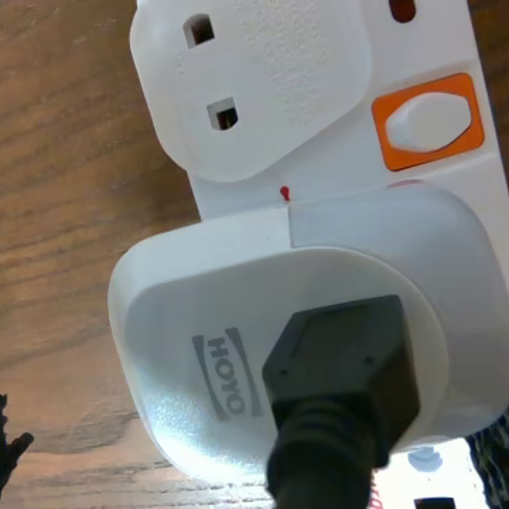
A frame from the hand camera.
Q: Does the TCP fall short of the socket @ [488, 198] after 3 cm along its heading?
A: No
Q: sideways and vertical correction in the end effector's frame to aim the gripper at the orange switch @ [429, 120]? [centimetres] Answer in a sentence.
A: Aligning the claw with the orange switch @ [429, 120] in the gripper's frame takes 4.3 cm to the right and 5.7 cm up.
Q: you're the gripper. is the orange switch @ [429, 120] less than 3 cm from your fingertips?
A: No
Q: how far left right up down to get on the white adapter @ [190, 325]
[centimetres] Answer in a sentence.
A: Aligning the claw with the white adapter @ [190, 325] in the tool frame takes 0.4 cm to the left and 2.7 cm up.
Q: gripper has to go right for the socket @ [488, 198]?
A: Yes
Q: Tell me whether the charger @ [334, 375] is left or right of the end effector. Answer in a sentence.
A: With the gripper as reference, the charger @ [334, 375] sits to the right.
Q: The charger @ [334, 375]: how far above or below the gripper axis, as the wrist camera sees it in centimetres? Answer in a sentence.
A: The vertical component of the charger @ [334, 375]'s offset from the gripper axis, in the wrist image, is 4.2 cm up.
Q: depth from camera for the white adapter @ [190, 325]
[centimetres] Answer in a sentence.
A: The white adapter @ [190, 325] has a depth from the camera of 7.8 cm.
